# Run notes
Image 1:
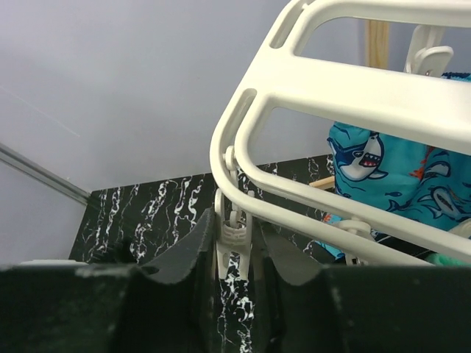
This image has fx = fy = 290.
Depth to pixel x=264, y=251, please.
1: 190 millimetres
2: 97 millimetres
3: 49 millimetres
2
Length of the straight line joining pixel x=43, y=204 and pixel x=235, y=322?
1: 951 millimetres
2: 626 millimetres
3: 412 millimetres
2
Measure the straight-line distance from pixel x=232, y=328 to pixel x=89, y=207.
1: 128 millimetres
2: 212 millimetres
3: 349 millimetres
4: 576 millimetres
4
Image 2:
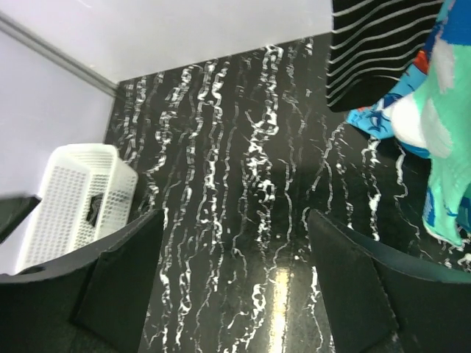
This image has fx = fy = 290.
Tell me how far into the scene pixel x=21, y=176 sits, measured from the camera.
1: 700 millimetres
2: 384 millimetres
1
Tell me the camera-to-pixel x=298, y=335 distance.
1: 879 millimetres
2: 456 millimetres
2
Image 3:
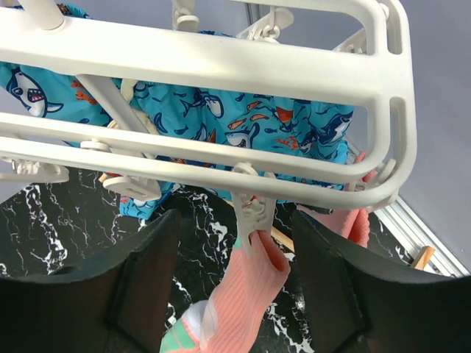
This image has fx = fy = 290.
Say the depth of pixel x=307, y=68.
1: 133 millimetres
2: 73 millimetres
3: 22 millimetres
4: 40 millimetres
1
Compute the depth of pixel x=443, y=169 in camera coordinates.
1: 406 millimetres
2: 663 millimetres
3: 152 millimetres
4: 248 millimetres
1
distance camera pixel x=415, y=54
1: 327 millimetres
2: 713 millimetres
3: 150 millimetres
1
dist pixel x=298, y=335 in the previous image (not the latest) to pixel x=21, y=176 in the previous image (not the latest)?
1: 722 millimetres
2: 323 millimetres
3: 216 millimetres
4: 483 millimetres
1
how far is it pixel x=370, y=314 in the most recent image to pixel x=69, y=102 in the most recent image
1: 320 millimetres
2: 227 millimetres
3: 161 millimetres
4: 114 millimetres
1
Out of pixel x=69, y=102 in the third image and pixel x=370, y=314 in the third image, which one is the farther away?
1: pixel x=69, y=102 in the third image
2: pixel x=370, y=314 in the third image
1
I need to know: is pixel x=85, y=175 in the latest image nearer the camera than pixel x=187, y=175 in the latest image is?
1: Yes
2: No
2
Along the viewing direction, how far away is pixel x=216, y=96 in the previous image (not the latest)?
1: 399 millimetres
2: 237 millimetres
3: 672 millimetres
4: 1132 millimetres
3
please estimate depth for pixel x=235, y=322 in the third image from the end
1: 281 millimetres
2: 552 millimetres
2
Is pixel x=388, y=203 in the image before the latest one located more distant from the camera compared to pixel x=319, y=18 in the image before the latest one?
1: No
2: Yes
1
